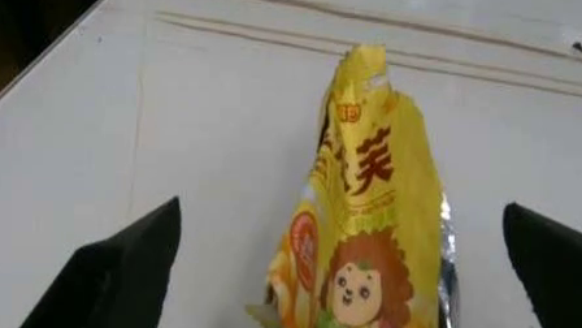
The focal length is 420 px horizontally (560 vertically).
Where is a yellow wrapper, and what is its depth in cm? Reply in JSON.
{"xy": [382, 168], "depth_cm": 13.0}
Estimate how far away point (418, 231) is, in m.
0.12
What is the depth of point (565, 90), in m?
0.20
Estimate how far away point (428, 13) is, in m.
0.23
